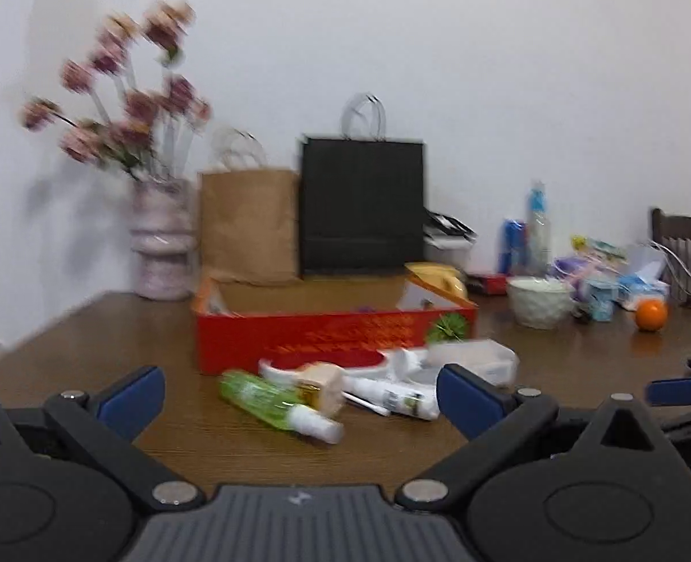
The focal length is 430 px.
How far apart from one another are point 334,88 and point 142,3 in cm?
51.5

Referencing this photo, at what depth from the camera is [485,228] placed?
39.78 inches

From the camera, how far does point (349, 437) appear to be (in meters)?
0.337

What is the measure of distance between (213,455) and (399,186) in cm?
66.6

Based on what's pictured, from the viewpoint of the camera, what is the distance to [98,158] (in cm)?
67.6

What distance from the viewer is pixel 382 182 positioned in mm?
834

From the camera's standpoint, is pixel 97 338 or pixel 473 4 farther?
pixel 473 4

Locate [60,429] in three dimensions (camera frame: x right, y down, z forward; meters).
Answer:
(-0.059, 0.033, 0.072)

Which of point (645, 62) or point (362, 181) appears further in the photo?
point (645, 62)

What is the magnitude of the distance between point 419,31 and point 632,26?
0.836 metres

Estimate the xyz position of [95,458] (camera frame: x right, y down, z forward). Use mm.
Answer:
(-44, 33, 63)

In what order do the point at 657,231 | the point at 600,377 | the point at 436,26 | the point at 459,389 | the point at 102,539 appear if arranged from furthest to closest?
the point at 657,231 > the point at 436,26 > the point at 600,377 > the point at 459,389 > the point at 102,539

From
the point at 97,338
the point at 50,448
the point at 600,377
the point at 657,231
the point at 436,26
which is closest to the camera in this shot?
the point at 50,448

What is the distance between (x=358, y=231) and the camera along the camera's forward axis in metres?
0.840

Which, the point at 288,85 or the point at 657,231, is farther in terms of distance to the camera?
the point at 657,231

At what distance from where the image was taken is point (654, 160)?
1077mm

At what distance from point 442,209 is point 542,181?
12.07 inches

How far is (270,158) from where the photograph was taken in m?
0.890

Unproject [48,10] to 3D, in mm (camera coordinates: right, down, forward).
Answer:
(-731, -681, 716)

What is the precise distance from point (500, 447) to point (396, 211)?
79.2 centimetres

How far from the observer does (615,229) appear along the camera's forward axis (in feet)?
3.567

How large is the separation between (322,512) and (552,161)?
3.807ft

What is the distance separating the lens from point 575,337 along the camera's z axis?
0.611 meters
